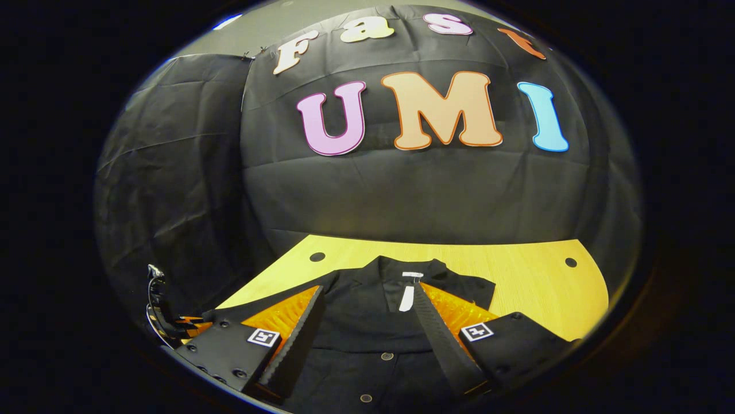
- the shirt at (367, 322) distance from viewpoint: 13 inches
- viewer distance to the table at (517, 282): 13 inches
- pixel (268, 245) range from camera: 40 inches
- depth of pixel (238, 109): 27 inches
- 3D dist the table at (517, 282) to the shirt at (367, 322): 15 inches
